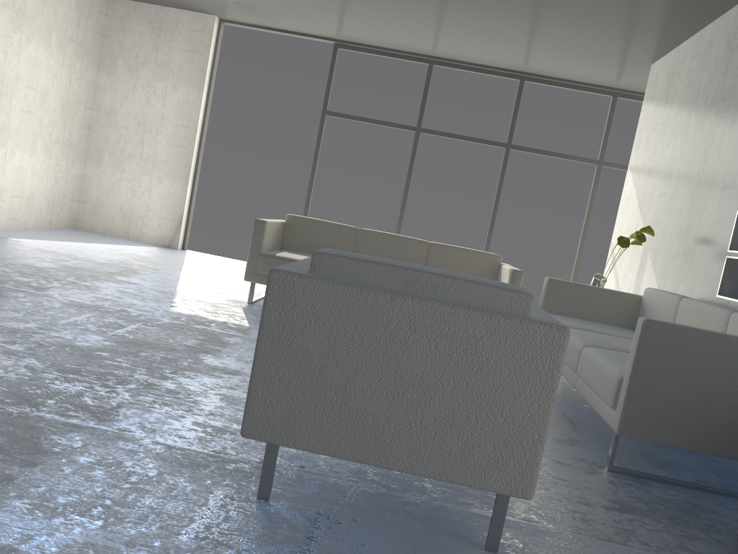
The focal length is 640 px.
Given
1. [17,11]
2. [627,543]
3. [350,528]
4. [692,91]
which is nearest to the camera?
[350,528]

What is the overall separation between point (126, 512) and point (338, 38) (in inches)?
237

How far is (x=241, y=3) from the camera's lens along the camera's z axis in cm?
608

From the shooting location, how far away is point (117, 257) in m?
5.50

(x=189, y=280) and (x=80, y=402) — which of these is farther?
(x=189, y=280)

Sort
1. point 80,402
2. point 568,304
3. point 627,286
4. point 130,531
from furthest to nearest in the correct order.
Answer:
point 627,286
point 568,304
point 80,402
point 130,531

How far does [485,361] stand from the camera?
1.55 metres

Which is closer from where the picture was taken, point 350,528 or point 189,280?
point 350,528

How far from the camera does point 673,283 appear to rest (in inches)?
164

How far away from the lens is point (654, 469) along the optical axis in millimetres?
2510

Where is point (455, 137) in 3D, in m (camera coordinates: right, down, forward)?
(0.91, -1.47, 6.74)

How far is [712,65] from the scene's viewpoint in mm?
4235

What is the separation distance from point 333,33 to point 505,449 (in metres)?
5.78

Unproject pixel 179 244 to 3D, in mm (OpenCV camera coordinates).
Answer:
(-2058, -355, 6926)

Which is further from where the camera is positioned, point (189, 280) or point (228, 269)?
point (228, 269)

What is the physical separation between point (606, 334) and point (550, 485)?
5.27 feet

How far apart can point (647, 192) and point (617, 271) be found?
0.72 metres

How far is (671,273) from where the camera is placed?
13.9ft

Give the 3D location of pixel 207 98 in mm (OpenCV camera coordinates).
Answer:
(-1733, -1920, 6878)

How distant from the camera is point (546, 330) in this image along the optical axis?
153 cm

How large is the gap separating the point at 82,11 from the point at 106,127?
1.16m

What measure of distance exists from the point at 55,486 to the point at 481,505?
1.14 meters

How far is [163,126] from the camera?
683 centimetres
